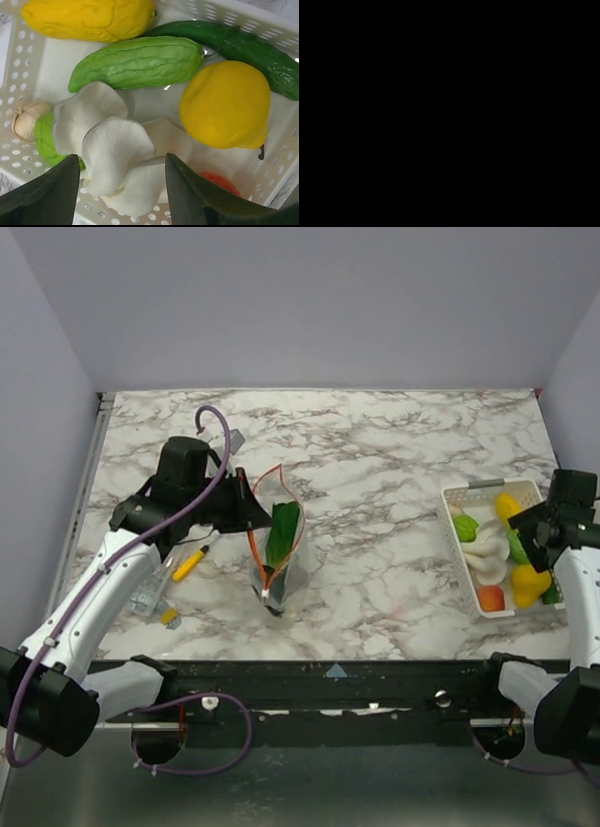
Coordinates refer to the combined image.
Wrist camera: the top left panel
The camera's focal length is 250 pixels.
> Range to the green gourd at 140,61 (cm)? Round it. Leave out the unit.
22
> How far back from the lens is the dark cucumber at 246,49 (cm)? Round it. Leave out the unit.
21
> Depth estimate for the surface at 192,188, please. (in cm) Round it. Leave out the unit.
9
